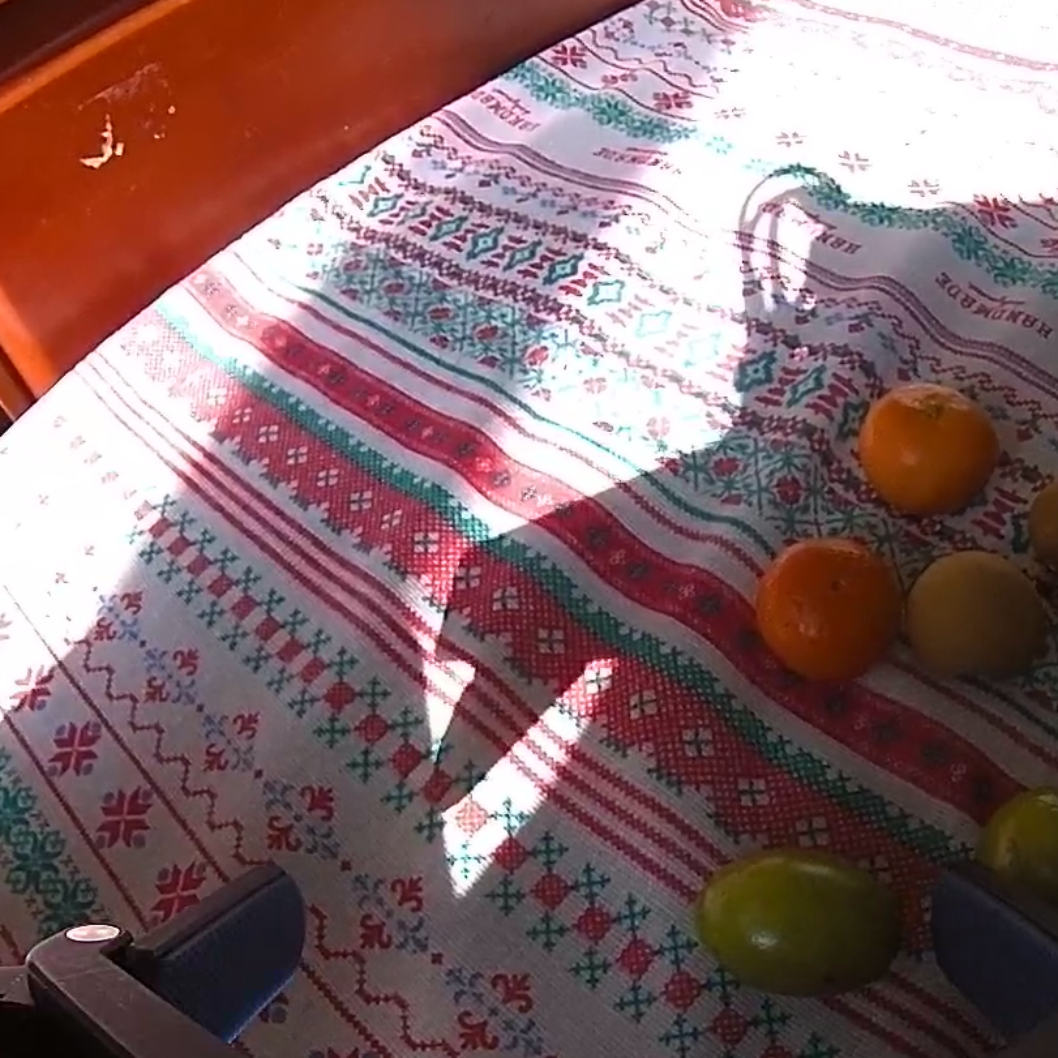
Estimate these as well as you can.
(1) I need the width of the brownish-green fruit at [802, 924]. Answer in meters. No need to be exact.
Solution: 0.04m
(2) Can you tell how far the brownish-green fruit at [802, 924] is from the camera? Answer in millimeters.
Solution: 157mm
